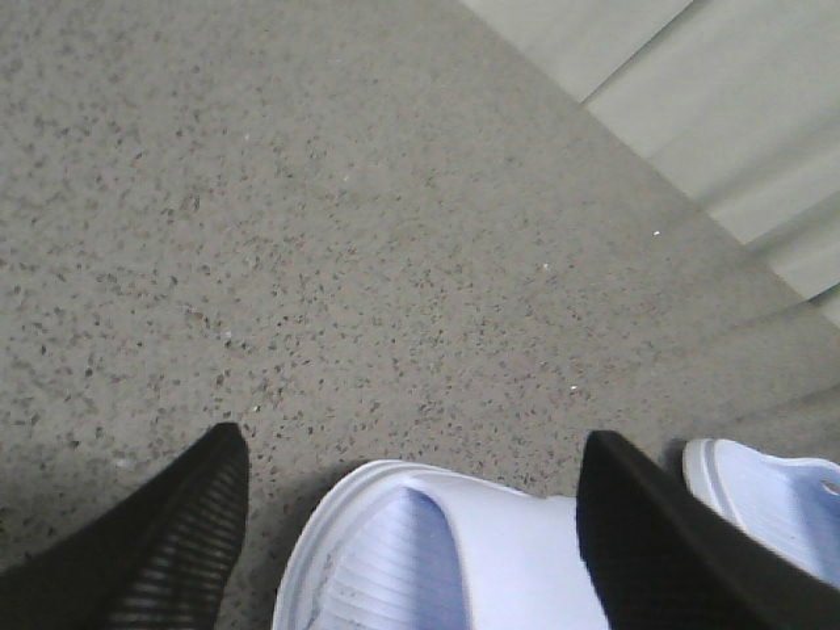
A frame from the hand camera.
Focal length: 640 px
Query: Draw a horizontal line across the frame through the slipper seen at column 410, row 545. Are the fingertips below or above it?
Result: above
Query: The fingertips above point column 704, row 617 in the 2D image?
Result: yes
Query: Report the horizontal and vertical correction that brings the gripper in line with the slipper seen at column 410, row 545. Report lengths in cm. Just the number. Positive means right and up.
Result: [-0.2, -8.3]
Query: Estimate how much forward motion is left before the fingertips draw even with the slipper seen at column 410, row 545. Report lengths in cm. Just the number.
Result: 7.4
